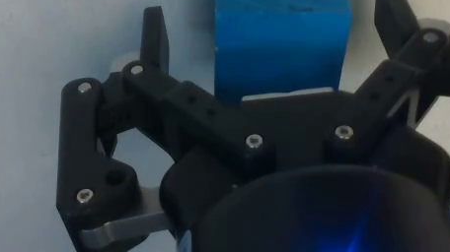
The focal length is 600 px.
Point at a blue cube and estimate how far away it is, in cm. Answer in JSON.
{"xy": [281, 4], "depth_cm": 21.7}
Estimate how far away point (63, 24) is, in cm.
27.5
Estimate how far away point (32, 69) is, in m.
0.293
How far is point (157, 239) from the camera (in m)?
0.376
